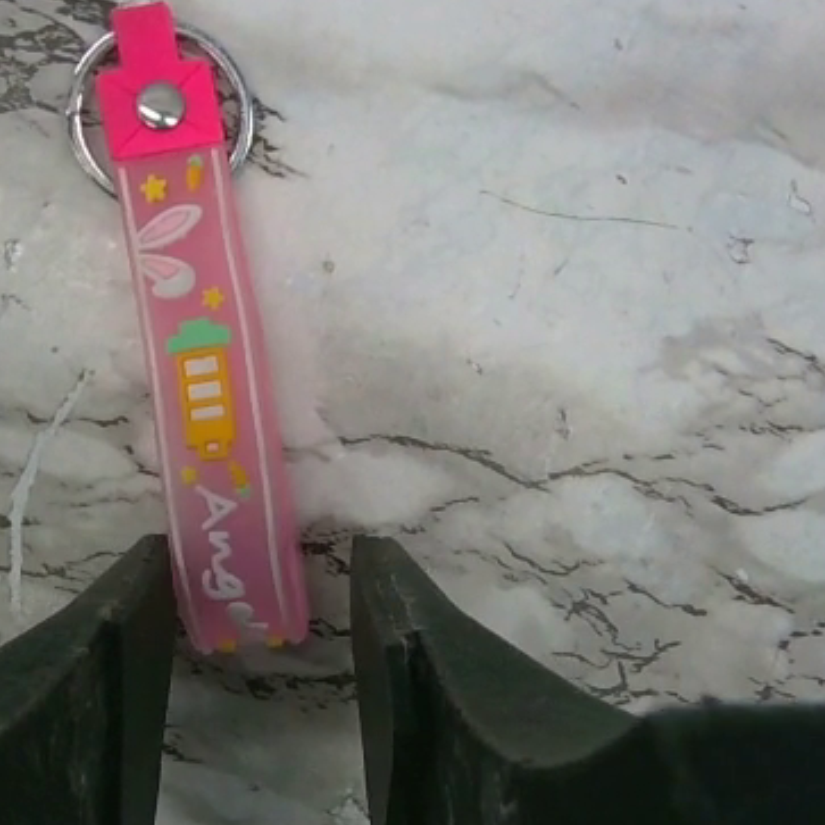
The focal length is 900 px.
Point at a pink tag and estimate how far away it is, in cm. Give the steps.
Position in the image: (226, 489)
Opposite edges: (148, 6), (249, 641)
Apparent size = √((249 − 148)² + (641 − 6)²) = 643 px
True size ≈ 10.2 cm
Distance = focal length × true size / apparent size = 900 × 10.2 / 643 = 14.3 cm
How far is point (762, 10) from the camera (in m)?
0.15
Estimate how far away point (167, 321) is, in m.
0.14
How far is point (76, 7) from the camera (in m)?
0.15
